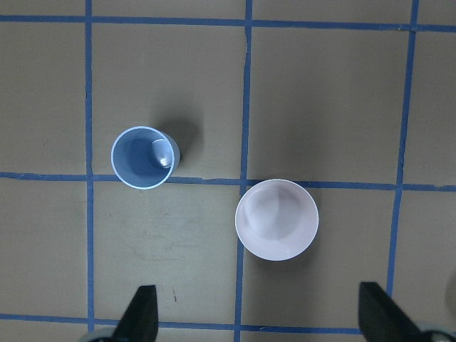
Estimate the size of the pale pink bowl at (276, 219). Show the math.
Actual span ~ 12.0 cm
Opposite edges: (235, 220), (318, 220)
Apparent span = 318 - 235 = 83 px
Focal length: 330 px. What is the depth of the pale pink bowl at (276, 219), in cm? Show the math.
Depth = focal length * actual span / apparent span = 330 * 12.0 / 83 = 47.7 cm
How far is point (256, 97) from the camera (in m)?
0.500
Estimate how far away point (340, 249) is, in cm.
52.1
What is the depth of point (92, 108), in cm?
50.6
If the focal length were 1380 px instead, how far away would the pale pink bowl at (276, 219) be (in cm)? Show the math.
Depth = focal length * actual span / apparent span = 1380 * 12.0 / 83 = 199.5 cm
